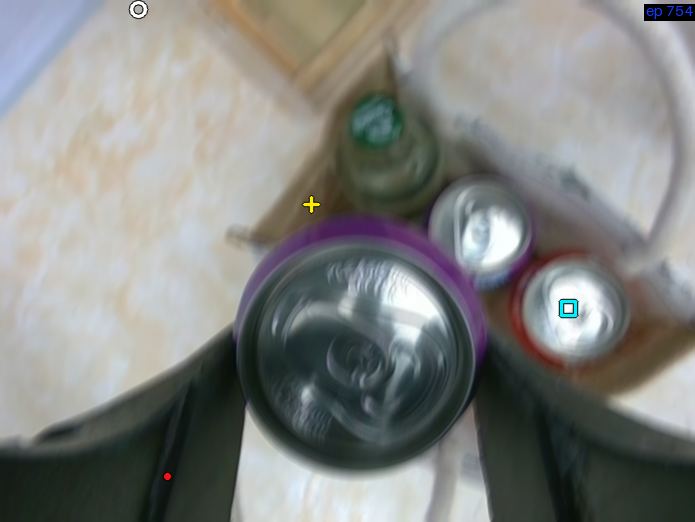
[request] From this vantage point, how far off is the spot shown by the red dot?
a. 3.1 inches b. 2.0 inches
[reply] a
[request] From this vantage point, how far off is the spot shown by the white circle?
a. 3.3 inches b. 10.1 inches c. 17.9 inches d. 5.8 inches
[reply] c
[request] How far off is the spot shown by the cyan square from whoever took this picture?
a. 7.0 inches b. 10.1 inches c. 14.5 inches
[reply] b
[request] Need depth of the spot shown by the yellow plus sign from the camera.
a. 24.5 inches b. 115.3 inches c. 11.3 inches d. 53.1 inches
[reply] c
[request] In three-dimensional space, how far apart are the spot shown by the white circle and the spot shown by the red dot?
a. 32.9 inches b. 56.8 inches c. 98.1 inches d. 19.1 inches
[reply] d
